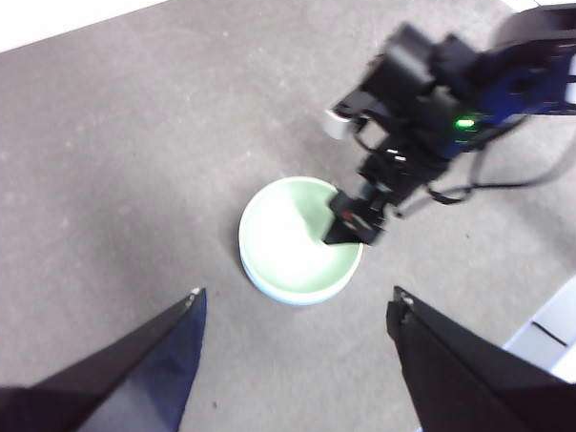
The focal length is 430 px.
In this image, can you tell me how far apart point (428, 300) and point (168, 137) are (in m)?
0.428

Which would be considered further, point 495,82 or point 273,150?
point 273,150

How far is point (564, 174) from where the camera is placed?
68.3 cm

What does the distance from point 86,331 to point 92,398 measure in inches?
18.14

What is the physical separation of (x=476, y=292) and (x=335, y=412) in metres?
0.243

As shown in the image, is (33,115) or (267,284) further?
(33,115)

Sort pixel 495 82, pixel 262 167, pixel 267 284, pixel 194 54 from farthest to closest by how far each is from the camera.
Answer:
1. pixel 194 54
2. pixel 262 167
3. pixel 267 284
4. pixel 495 82

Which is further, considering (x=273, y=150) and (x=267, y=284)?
(x=273, y=150)

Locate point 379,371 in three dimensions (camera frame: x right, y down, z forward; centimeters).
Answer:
(10.4, 17.7, 49.2)

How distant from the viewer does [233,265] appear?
0.541 m

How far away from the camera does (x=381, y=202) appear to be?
0.441 m

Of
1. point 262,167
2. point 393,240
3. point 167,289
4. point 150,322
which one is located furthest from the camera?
point 262,167

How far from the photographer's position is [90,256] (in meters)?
0.530

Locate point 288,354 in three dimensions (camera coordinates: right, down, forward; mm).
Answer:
(1, 157, 492)

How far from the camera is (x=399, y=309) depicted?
119 mm

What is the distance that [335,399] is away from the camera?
1.546ft

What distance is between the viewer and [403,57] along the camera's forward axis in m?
0.343

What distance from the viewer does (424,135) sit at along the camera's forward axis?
36.9 cm

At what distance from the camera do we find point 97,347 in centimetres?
47.5

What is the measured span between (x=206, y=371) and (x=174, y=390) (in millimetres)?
394

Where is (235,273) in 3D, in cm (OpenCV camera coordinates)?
(-6.5, 7.1, 53.6)

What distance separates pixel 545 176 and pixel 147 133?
61.4 centimetres
